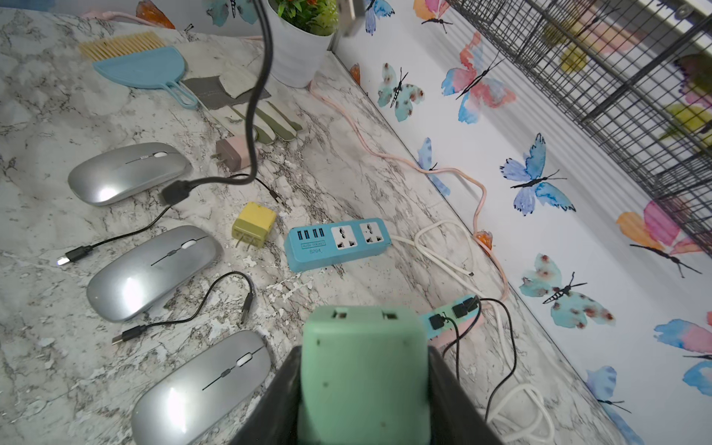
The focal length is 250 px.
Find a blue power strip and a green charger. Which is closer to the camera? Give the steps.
Blue power strip: at (325, 244), depth ≈ 34.0 cm
Green charger: at (364, 349), depth ≈ 7.5 cm
Depths: 7.5 < 34.0
Answer: green charger
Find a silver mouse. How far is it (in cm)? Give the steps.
Location: (159, 264)
Edge pixels: (135, 247), (167, 292)
Apparent size = √((167 − 135)² + (292 − 247)²) = 55 px
True size ≈ 5.5 cm
Depth = focal length × true size / apparent size = 250 × 5.5 / 55 = 25.0 cm
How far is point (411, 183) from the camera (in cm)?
55.0
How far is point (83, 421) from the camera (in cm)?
19.9
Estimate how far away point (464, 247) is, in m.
0.511
